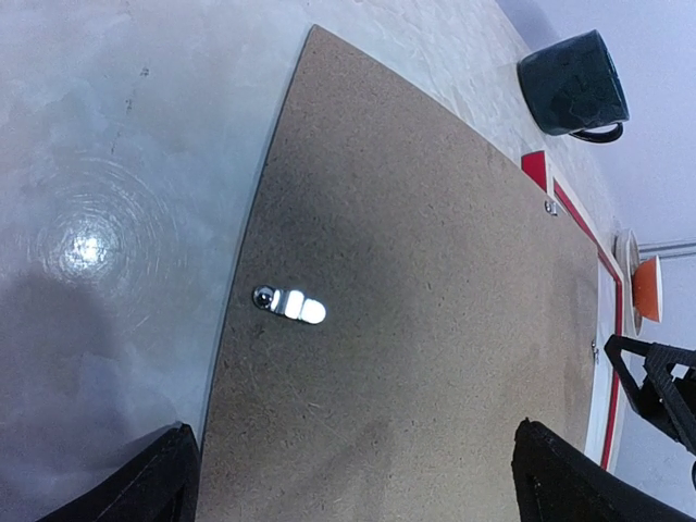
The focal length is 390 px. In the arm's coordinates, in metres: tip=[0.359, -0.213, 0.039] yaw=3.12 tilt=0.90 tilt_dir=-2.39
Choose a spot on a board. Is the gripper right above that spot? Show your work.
Board: pixel (435, 283)
Spot straight below the gripper: (291, 427)
Offset right in the image: about 0.067 m
Offset up in the image: about 0.049 m
Image right, in the arm's axes = (cos(yaw), sin(yaw)) = (cos(3.12), sin(3.12)) = (-1.000, 0.022)
Image up, in the arm's axes = (-sin(yaw), cos(yaw)) = (-0.022, -1.000)
Move = offset right * image right + offset up * image up = 0.067 * (-1.000, 0.022) + 0.049 * (-0.022, -1.000) = (-0.068, -0.048) m
New position = tip + move = (0.359, -0.213) + (-0.068, -0.048) = (0.291, -0.261) m
Distance to move = sqrt((-0.068)^2 + (-0.048)^2) = 0.083 m
Lined up (within 0.02 m)? 0.083 >= 0.02, so no
